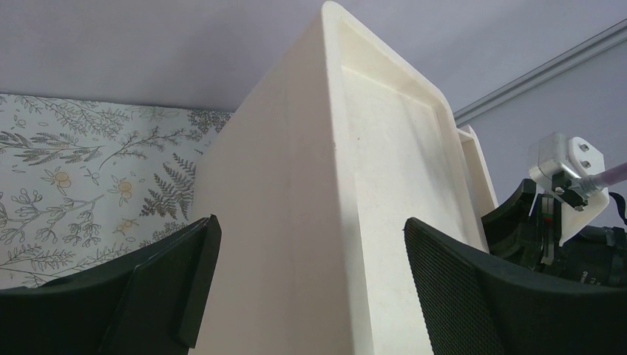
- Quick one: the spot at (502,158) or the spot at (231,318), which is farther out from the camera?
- The spot at (502,158) is further away.
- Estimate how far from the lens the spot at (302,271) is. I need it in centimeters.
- It's about 17.7 centimeters away.
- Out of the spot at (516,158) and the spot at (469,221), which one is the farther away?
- That's the spot at (516,158).
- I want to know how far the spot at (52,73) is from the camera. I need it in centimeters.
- 31.6 centimeters.
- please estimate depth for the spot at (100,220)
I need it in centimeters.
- Close to 33.5 centimeters.
